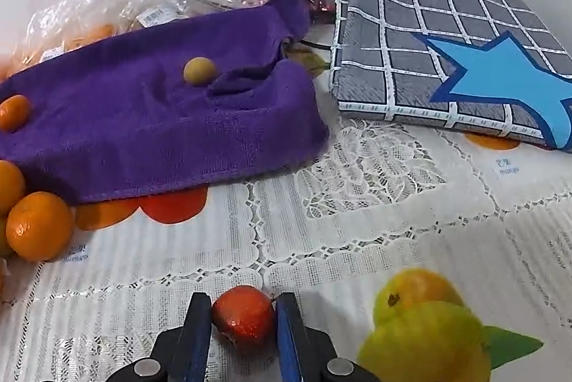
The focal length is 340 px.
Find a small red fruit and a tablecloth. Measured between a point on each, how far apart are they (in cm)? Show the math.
Small red fruit: pixel (242, 318), depth ≈ 10.7 cm
Tablecloth: pixel (428, 215), depth ≈ 14.3 cm
Difference in the image plane ≈ 9.4 cm
Depth difference = 14.3 - 10.7 = 3.6 cm
Total distance = √(difference in the image plane² + depth difference²) = √(9.4² + 3.6²) = 10.1 cm
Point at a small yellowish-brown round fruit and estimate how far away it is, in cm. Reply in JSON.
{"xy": [200, 69], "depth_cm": 23.8}
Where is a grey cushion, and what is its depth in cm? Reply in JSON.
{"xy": [456, 25], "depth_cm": 22.5}
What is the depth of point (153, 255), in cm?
15.7
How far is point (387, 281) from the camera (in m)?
0.127
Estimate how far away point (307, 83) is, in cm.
17.5
